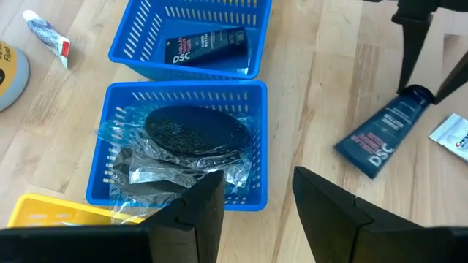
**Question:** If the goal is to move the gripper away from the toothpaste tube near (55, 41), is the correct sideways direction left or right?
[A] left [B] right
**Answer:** B

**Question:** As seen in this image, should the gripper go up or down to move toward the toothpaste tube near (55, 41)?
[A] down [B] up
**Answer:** B

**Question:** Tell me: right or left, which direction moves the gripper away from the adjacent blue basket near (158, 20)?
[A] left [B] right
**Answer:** B

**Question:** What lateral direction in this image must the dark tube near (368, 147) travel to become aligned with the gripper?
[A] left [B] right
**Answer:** A

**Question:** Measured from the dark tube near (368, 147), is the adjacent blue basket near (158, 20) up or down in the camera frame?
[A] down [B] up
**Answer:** B

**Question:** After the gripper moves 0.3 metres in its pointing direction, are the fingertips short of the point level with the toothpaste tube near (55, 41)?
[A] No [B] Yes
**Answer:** A

